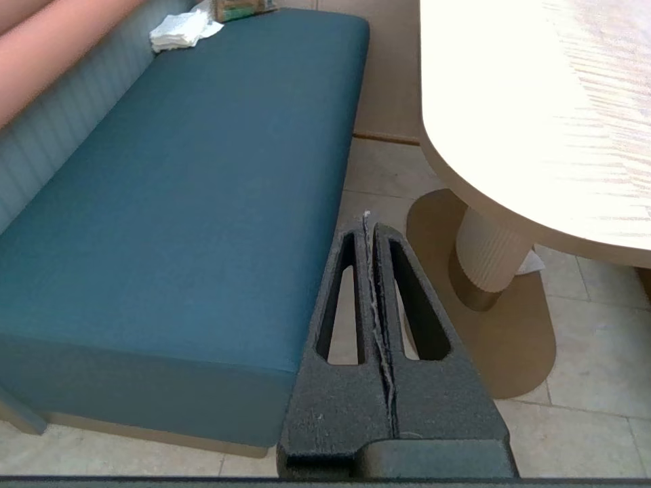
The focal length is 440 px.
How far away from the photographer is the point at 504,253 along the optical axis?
0.99 meters

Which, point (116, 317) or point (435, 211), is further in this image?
point (435, 211)

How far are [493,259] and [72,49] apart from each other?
3.005 feet

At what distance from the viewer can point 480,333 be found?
3.656 ft

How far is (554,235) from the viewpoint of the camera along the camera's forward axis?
328 mm

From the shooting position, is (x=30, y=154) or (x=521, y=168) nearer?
(x=521, y=168)

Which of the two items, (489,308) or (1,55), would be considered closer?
(1,55)

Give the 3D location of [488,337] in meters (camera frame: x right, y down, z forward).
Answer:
(0.413, 0.238, 1.107)

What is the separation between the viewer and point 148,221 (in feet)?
2.23

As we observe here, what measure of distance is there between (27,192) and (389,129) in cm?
124.5

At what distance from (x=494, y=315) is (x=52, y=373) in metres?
0.99

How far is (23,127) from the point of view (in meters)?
0.68

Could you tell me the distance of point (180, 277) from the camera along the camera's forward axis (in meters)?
0.61

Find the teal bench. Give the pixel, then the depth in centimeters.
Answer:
(196, 169), 77.3 centimeters

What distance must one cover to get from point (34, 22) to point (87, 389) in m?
0.55

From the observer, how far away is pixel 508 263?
1.01 metres

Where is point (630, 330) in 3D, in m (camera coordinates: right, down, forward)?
(0.821, 0.233, 1.169)

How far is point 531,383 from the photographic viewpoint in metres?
1.03

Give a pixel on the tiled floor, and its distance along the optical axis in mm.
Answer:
(569, 406), 1026 mm
